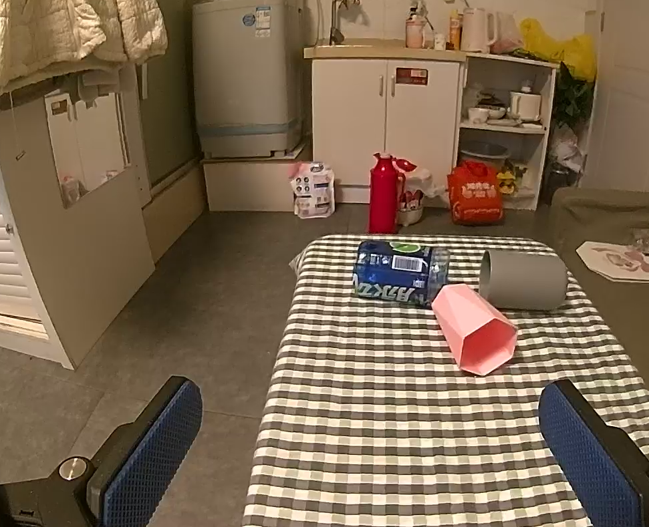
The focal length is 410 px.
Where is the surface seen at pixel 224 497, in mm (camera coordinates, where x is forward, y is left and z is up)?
(766, 228, -498)

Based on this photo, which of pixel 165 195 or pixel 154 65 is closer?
pixel 154 65

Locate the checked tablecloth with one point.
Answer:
(418, 476)

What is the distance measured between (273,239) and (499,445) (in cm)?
156.8

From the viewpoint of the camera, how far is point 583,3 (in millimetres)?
1635

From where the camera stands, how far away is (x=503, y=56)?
1.671 m

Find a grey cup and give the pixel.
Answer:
(522, 279)

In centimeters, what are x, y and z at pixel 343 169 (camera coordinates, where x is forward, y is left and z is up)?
(201.7, -8.9, 46.6)

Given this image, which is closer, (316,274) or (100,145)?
(316,274)

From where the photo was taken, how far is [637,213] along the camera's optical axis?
3.158 ft

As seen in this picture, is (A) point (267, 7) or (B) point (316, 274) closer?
(B) point (316, 274)

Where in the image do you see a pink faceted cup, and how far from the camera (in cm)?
(475, 336), 38.6 cm

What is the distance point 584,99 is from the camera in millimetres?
1741

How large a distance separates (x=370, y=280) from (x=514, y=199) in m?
1.840

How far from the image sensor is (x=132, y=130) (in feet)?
4.596

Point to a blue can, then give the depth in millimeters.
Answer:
(400, 274), 467 millimeters

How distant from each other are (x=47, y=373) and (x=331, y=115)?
1622 mm

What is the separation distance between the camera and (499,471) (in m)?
0.286

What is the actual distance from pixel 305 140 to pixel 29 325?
5.127ft

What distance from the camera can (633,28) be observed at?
127.0 cm

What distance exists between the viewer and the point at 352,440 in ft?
1.080
